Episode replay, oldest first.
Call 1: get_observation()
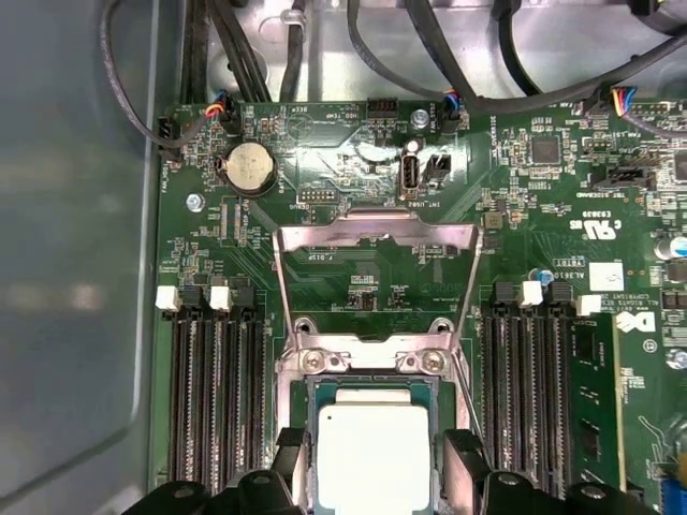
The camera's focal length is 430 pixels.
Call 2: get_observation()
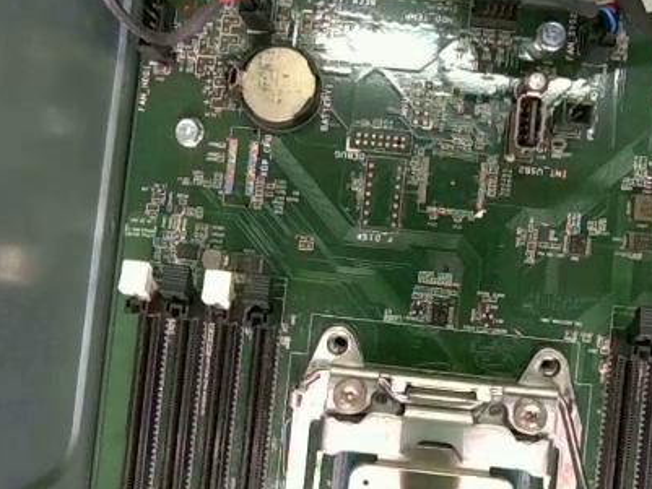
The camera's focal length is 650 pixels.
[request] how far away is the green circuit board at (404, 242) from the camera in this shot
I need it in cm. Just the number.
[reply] 17.1
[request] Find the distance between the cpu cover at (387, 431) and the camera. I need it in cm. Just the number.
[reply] 16.2
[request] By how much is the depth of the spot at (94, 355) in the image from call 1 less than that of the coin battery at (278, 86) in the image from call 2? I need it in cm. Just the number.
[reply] 2.8
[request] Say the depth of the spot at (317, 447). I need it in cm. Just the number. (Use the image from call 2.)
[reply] 16.7
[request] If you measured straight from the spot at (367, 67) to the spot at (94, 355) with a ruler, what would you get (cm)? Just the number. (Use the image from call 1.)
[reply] 16.4
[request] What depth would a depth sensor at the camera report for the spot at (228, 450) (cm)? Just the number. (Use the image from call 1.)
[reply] 16.8
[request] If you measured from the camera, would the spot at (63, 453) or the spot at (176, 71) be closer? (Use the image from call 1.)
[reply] spot at (63, 453)
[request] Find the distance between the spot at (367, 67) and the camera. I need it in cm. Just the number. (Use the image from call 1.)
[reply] 19.7
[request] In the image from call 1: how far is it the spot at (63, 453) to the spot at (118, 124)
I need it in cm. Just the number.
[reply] 11.2
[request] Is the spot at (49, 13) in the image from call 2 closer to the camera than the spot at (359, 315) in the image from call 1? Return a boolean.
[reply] true
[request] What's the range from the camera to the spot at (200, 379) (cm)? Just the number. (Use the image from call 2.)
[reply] 17.2
